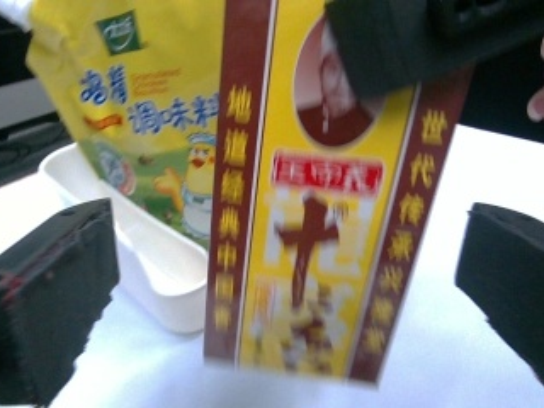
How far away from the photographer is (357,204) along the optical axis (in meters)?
0.107

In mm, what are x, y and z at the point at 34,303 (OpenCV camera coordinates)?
(-40, 17, 60)

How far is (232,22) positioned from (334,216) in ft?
0.193

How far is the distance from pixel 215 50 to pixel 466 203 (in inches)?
10.97

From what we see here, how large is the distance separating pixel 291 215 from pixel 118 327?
18.9 centimetres

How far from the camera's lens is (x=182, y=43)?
0.601 ft

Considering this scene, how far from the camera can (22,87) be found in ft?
4.739

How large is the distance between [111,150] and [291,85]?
0.603ft

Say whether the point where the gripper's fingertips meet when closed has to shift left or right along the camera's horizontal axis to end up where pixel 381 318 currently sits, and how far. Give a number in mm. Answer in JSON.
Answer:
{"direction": "right", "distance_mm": 32}

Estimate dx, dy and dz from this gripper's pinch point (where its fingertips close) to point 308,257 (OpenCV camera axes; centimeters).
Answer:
(0.7, 0.9, 0.1)

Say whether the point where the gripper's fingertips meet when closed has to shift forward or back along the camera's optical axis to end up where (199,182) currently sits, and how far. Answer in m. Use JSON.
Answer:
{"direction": "forward", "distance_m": 0.114}

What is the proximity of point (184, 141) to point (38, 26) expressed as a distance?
101 millimetres

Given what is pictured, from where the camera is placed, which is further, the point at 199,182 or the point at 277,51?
the point at 199,182

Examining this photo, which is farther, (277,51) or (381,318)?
(381,318)

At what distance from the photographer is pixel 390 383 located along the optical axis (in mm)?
212

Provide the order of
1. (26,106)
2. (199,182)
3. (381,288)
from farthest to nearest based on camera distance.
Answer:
(26,106) → (199,182) → (381,288)

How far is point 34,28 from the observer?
0.198 m

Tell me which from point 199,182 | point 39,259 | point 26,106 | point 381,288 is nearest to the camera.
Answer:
point 39,259

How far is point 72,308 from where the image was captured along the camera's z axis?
0.231ft

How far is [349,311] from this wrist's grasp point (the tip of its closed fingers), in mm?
36

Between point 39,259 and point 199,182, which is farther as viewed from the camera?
point 199,182

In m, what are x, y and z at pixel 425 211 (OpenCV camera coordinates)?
(0.044, 0.002, 0.107)

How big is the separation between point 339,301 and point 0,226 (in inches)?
13.57

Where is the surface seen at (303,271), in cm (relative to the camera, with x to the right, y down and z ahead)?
(1.0, 2.1, 11.6)

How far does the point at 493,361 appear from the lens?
0.733 ft

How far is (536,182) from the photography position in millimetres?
375

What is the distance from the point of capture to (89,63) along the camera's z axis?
21.0 cm
